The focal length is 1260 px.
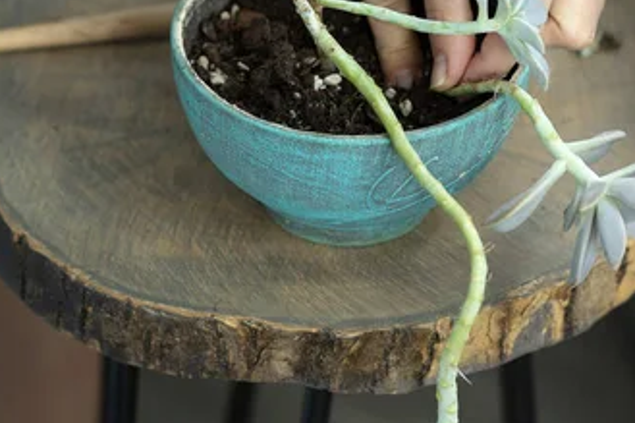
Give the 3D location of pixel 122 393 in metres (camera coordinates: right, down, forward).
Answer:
(-0.12, 0.11, 0.78)

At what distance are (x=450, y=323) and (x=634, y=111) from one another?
230 millimetres

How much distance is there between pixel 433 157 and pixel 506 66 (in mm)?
73

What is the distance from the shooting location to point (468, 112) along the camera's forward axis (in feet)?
2.08

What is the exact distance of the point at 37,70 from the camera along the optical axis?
814 millimetres

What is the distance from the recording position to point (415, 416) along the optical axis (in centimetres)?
141

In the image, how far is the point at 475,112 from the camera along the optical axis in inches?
24.7

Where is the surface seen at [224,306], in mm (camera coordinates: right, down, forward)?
(-49, 50, 665)

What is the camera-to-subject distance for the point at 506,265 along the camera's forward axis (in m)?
0.69

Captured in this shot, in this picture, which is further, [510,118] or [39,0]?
[39,0]

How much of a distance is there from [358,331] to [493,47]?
163 millimetres

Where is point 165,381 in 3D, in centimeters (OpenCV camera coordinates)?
(-18, 20, 148)

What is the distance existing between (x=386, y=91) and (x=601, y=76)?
21 centimetres

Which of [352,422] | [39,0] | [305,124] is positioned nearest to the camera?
[305,124]

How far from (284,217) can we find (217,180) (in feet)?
0.22

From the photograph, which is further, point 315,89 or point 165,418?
point 165,418

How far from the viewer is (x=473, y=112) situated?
2.06 feet

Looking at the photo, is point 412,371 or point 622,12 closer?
point 412,371

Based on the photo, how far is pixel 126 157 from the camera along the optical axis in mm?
759

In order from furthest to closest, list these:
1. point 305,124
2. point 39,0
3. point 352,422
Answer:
point 352,422 → point 39,0 → point 305,124

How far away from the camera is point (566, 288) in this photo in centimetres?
68

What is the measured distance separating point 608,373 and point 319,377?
909mm

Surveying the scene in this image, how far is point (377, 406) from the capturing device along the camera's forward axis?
1434 mm
